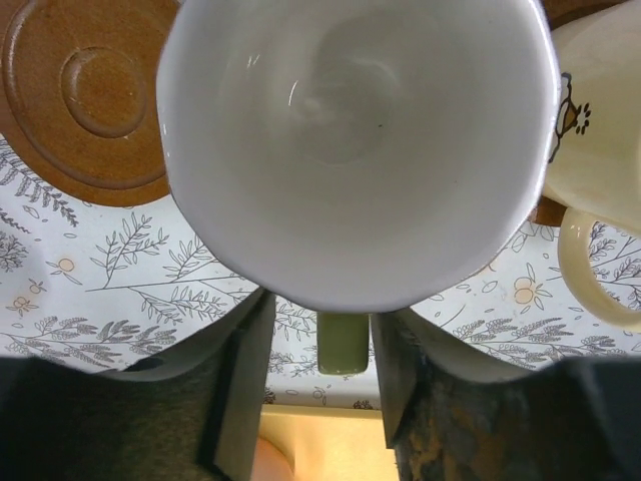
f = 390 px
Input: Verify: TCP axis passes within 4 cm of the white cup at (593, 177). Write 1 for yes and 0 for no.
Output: 0
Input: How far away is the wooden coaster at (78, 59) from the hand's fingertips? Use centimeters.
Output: 15.8
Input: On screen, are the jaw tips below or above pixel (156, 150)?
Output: below
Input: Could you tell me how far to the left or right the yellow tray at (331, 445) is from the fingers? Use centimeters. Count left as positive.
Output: -0.5
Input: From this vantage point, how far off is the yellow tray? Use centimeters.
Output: 26.3
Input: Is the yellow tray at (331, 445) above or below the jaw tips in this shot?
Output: below
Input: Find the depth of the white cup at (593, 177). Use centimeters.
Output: 12.0
